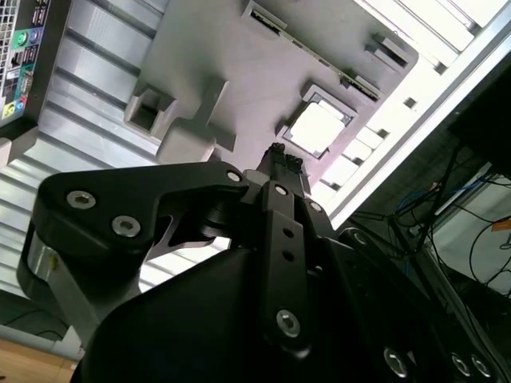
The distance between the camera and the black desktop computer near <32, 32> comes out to 10.3 inches.
